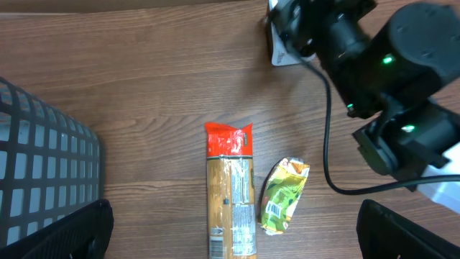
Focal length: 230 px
Please report the distance between the lens and the green packet @ [288, 175]. Measure in centimetres. Just the number.
Answer: 40.6
What's the grasp width for the green packet @ [288, 175], in centimetres? Just the number.
Answer: 5.9
